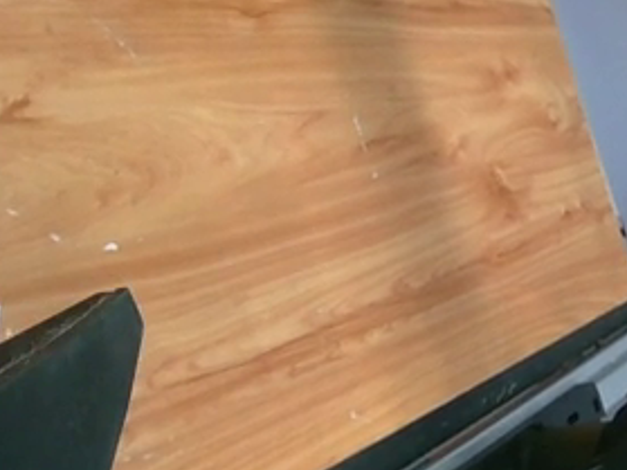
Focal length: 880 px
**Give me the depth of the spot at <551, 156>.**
I'd say 68.6 centimetres.

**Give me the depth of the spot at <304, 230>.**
I'd say 48.6 centimetres.

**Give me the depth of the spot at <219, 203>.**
I'd say 45.0 centimetres.

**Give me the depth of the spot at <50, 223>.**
I'd say 38.7 centimetres.

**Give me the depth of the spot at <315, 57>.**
I'd say 52.3 centimetres.

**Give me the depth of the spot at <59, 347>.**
I'd say 12.1 centimetres.

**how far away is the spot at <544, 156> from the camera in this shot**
68.1 centimetres from the camera.

